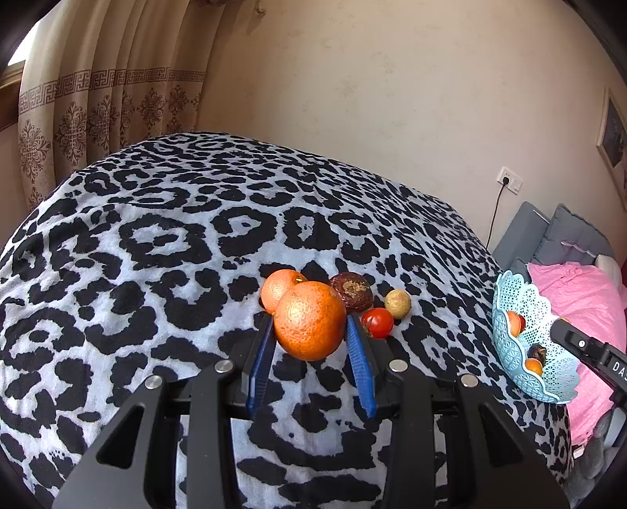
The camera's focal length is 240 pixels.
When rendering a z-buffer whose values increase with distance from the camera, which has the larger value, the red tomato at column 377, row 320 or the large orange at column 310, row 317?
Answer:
The red tomato.
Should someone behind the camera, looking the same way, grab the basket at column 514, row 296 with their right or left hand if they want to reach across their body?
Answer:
Left.
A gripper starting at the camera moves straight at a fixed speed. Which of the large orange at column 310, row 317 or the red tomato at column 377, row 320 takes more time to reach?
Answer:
The red tomato.
